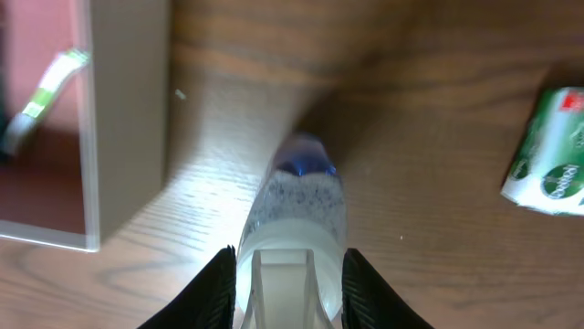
Query: Is it the case that the green packet located at x=552, y=155 lies farther from the camera than the spot at pixel x=461, y=183?
[a] Yes
[b] No
Result: b
Query: When you look at this picture and think about how far things are from the camera, which would you say is nearer, the spot at pixel x=550, y=172 or the spot at pixel x=153, y=200?
[a] the spot at pixel x=153, y=200
[b] the spot at pixel x=550, y=172
Result: b
Query: I wonder if the spot at pixel x=401, y=14 is further away from the camera than the spot at pixel x=378, y=261.
[a] No
[b] Yes
Result: a
Query: Report the depth value at the spot at pixel x=318, y=126.
[a] 1125 mm
[b] 524 mm
[c] 244 mm
Result: c
Query: For this image, determine the depth of the spot at pixel x=228, y=162.
[a] 261 mm
[b] 114 mm
[c] 393 mm
[d] 173 mm
Result: a
Query: How far is it from the spot at pixel x=378, y=261 over to the green packet located at x=552, y=155?
[a] 37 mm
[b] 18 mm
[c] 159 mm
[d] 76 mm
Result: c
